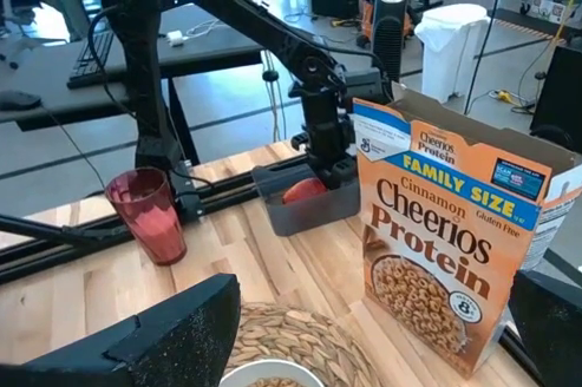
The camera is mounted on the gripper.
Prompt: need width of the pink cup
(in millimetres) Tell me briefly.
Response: Somewhere near 80mm.

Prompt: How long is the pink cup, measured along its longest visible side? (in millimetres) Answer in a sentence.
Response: It's 167mm long.

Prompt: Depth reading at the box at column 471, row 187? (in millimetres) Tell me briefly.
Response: Estimated at 344mm.

